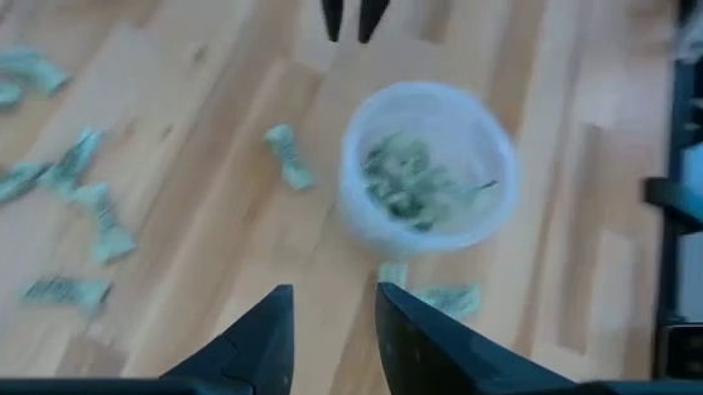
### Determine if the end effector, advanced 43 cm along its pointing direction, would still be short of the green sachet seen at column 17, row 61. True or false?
False

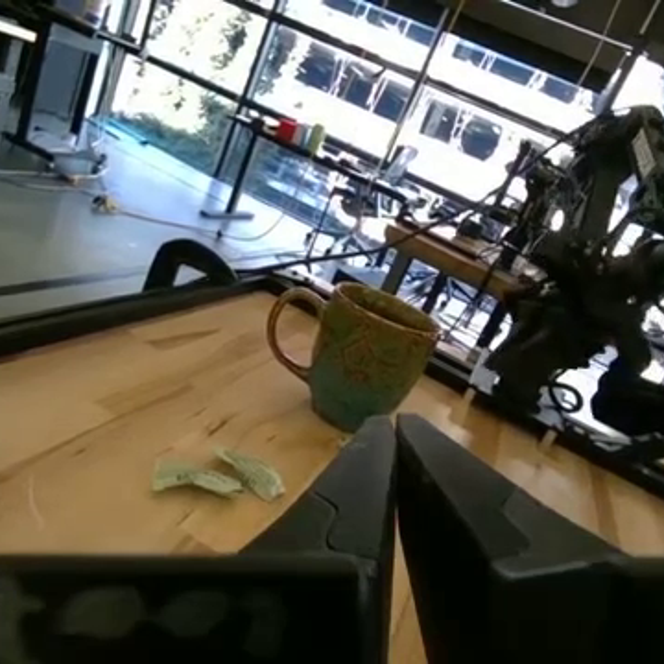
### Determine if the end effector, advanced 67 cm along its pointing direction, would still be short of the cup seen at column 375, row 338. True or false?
False

